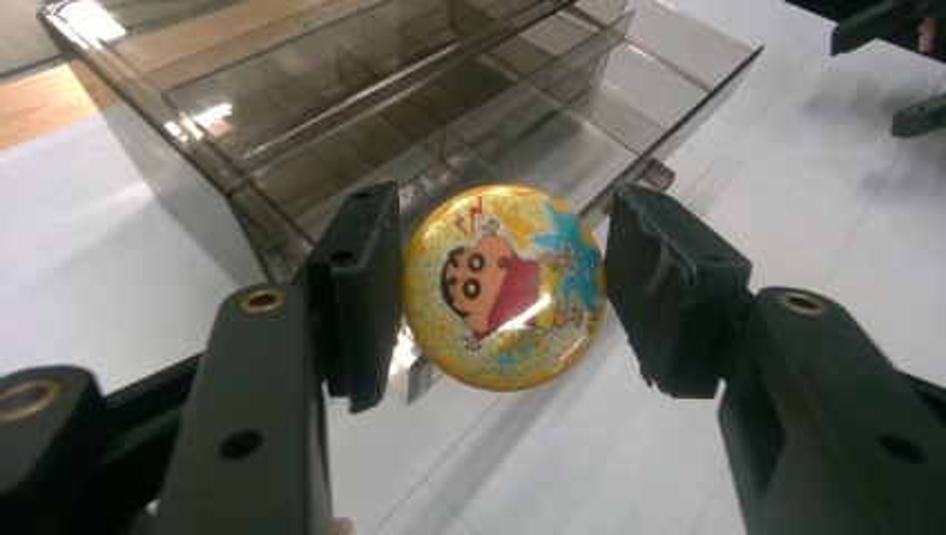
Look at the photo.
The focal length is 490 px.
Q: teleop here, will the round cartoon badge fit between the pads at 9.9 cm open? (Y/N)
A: Y.
